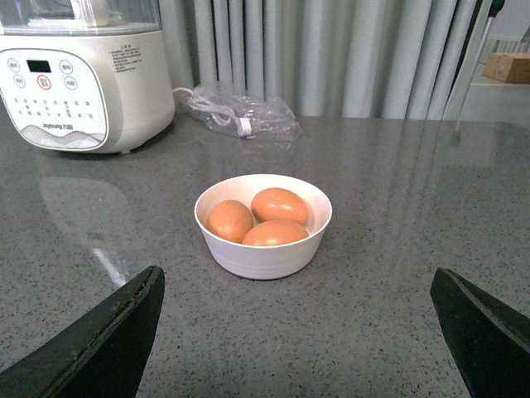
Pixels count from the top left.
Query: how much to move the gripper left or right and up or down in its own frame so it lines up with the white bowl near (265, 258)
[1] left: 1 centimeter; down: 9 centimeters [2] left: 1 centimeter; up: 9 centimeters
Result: 1
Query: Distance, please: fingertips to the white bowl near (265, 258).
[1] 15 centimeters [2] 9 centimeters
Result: 1
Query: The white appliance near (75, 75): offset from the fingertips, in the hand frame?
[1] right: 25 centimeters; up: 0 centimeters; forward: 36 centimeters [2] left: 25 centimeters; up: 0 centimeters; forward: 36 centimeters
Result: 2
